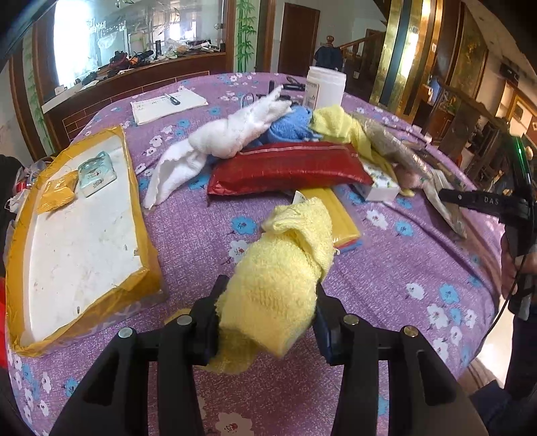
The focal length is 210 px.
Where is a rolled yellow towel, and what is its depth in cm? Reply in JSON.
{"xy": [285, 255], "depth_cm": 9.5}
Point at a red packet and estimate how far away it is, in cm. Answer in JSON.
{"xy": [285, 167], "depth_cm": 18.6}
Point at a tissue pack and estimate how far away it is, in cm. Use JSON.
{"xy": [97, 174], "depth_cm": 19.3}
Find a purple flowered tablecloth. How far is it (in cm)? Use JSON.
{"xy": [385, 268], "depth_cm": 16.5}
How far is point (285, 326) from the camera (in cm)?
7.5
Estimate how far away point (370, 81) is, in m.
2.45
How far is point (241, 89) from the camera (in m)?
0.50
